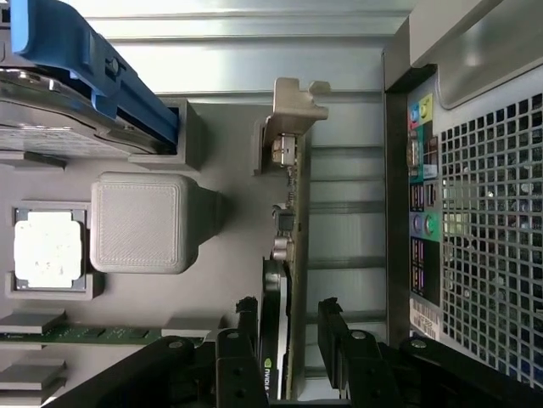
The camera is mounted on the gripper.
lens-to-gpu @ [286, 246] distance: 162 mm.
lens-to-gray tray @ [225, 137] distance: 234 mm.
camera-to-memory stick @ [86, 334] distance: 214 mm.
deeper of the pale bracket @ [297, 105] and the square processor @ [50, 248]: The square processor.
